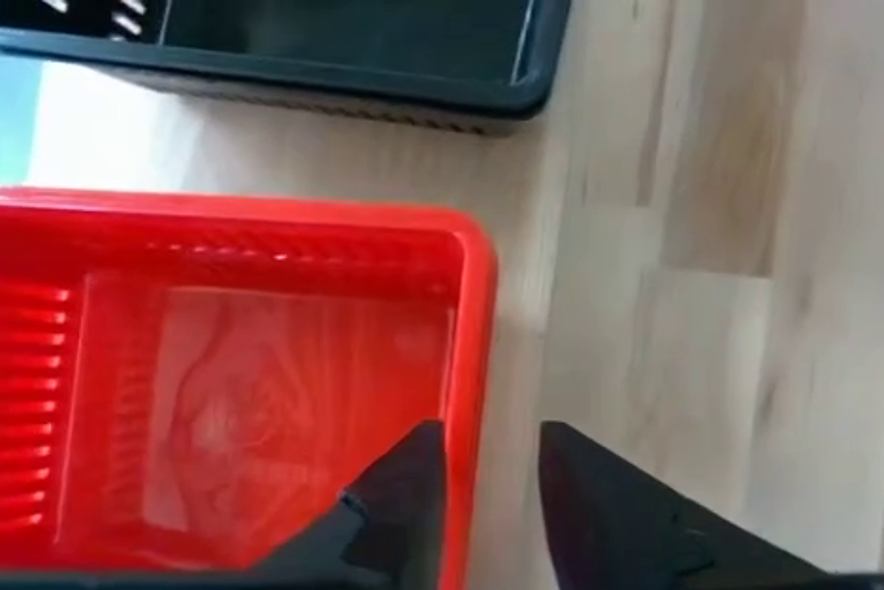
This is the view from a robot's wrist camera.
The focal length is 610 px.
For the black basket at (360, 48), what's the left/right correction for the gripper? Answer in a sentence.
The sideways correction needed to align the end effector with the black basket at (360, 48) is 4.6 cm to the left.
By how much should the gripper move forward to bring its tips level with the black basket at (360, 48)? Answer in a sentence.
Looking down the gripper's axis, the fingertips are behind the black basket at (360, 48) by 17.4 cm.
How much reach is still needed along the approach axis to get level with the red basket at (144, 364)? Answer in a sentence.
The forward offset of the red basket at (144, 364) from the gripper's fingertips along the tool axis is 9.1 cm.
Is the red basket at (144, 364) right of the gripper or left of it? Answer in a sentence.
To reach the red basket at (144, 364), the hand has to go left.
